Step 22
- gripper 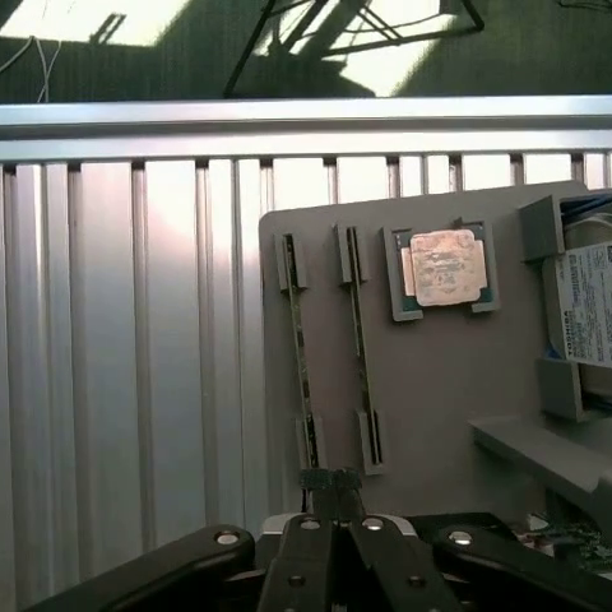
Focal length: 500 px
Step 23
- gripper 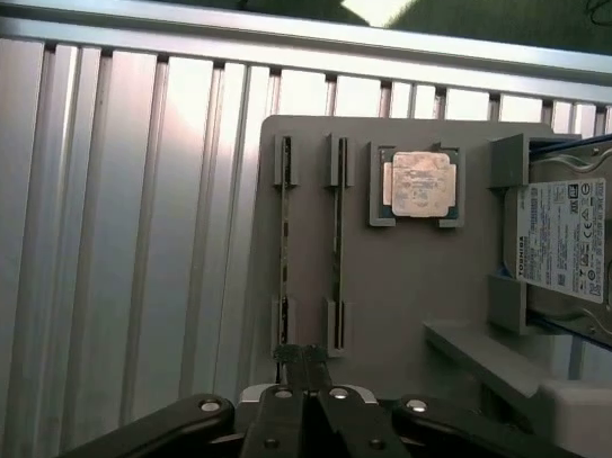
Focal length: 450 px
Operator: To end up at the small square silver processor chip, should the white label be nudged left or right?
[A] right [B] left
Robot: [B]
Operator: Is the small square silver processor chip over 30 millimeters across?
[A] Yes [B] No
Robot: [A]
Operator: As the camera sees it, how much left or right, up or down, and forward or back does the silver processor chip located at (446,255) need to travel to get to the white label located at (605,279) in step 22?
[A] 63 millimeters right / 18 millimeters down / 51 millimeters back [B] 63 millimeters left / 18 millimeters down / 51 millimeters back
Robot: [A]
